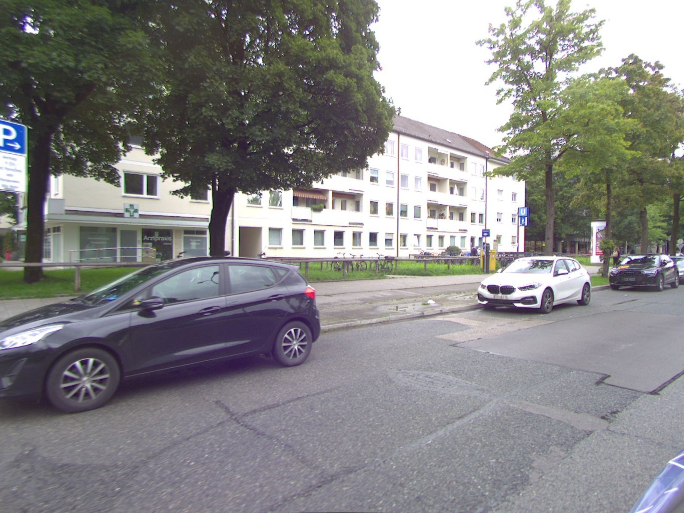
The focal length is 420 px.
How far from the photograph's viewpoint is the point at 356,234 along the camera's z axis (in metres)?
39.9

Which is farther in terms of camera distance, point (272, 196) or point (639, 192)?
point (272, 196)

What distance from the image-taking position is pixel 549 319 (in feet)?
31.6

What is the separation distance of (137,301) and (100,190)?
23.7 metres

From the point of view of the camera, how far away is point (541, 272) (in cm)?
1125

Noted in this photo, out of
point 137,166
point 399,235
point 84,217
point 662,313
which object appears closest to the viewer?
point 662,313

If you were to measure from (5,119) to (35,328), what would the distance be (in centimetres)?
359

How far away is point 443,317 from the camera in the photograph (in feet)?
32.9

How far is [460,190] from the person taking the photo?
51.6 meters

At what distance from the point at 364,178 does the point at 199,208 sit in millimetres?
16110

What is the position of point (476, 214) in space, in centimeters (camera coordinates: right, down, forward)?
(1665, -497, 5222)

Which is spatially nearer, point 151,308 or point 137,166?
point 151,308

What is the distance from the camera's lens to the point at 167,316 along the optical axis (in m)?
4.61

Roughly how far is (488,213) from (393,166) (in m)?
18.6

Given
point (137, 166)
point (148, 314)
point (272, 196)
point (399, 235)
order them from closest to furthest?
1. point (148, 314)
2. point (137, 166)
3. point (272, 196)
4. point (399, 235)

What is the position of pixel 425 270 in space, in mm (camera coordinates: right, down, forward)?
(4130, 681, 21044)

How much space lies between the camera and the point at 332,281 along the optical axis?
16272 millimetres

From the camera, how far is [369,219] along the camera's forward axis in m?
39.5

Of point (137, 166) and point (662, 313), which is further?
point (137, 166)

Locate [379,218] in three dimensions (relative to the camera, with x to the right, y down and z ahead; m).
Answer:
(3.63, -3.50, 40.48)

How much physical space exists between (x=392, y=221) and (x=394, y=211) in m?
1.00

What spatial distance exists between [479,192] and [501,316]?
4536cm

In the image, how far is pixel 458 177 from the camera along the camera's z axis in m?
49.0
